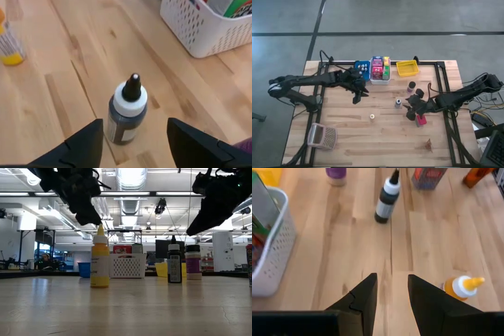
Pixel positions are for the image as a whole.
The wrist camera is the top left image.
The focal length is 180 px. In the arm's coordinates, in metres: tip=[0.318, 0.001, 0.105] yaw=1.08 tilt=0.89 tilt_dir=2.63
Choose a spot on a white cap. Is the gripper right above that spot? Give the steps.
White cap: at (128, 111)
Going straight down, the gripper lands at: (128, 165)
Offset right in the picture ≈ -0.006 m
Offset up in the picture ≈ 0.025 m
Picture right, in the arm's axes = (cos(yaw), sin(yaw)) = (cos(1.08), sin(1.08)) = (0.471, 0.882)
Picture up, in the arm's axes = (-sin(yaw), cos(yaw)) = (-0.882, 0.471)
Move = offset right × picture right + offset up × picture up = -0.006 × (0.471, 0.882) + 0.025 × (-0.882, 0.471) = (-0.025, 0.006) m
New position = tip + move = (0.318, 0.001) + (-0.025, 0.006) = (0.293, 0.007) m
Distance to move = √((-0.025)² + 0.006²) = 0.026 m
Lined up (within 0.02 m)? 0.026 ≥ 0.02, so no
